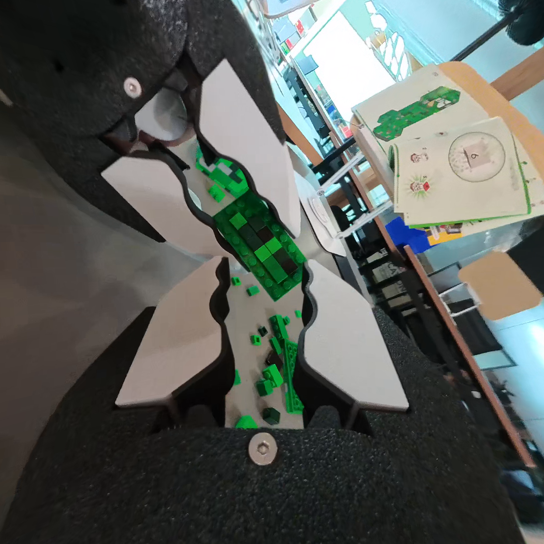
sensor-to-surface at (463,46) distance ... 11.7 feet
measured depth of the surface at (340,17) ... 16.7 feet
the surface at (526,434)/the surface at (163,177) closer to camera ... the surface at (163,177)
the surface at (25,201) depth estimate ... 0.4 feet
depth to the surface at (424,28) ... 13.0 feet
